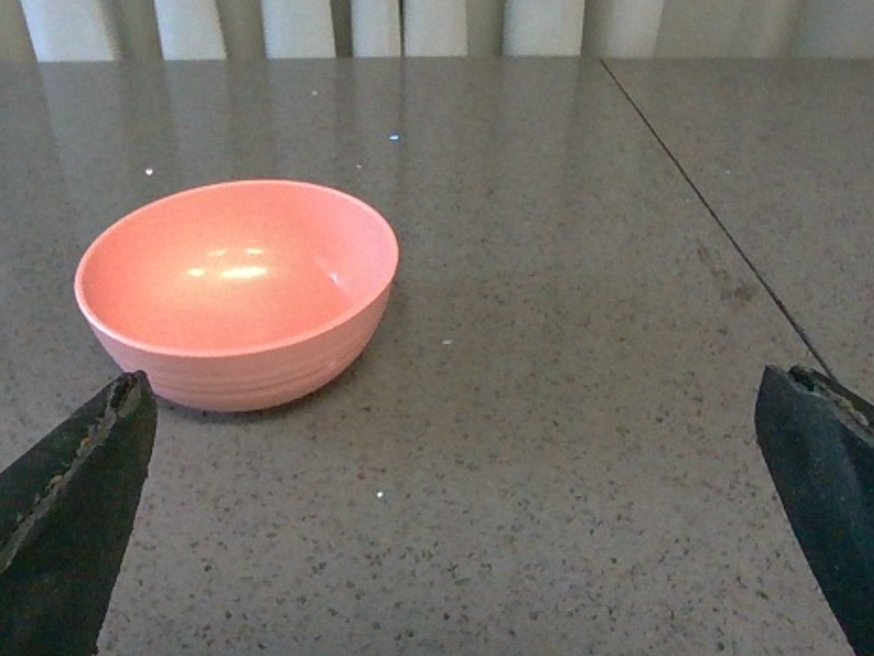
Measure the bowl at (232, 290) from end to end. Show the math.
Real size ~ 12.0 cm
Opposite edges: (76, 296), (388, 296)
Size in pixels = 388 - 76 = 312 px
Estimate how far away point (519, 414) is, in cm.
31.3
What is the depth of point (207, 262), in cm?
37.8
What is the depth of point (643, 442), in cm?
29.7
